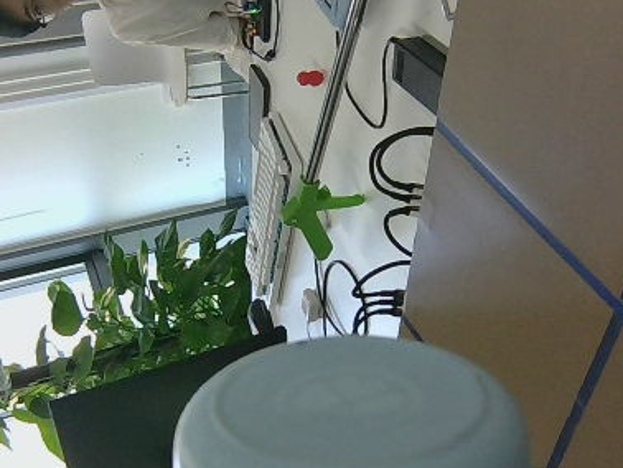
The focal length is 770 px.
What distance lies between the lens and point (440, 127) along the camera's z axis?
660 mm

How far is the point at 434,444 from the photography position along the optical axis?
0.357ft

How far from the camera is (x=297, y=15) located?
109.0 centimetres

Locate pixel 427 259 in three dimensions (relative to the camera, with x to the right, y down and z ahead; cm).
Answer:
(11.1, 2.5, 73.9)

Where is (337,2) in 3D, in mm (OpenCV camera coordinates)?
(30, -270, 895)

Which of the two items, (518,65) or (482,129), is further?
(482,129)

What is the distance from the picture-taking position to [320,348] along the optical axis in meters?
0.14

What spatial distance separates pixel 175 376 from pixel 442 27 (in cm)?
53.5

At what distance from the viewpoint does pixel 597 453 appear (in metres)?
0.56

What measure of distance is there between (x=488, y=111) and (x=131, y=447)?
0.70m

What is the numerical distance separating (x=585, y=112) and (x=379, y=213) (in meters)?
0.50

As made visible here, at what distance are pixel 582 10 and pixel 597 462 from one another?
1.054ft

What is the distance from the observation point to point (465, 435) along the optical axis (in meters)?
0.11

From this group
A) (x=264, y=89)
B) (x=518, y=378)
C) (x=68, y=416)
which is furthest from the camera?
(x=264, y=89)

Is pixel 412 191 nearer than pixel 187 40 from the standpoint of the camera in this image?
Yes

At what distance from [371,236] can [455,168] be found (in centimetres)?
37.4

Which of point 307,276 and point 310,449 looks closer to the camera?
point 310,449

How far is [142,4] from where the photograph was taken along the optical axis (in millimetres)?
1475

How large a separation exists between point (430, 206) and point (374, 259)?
1.081 feet

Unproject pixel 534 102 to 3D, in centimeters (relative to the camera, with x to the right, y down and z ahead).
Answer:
(15.6, -9.2, 53.9)

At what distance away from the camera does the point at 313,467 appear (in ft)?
0.34

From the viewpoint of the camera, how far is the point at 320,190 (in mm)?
980

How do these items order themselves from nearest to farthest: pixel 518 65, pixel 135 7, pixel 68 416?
1. pixel 518 65
2. pixel 68 416
3. pixel 135 7
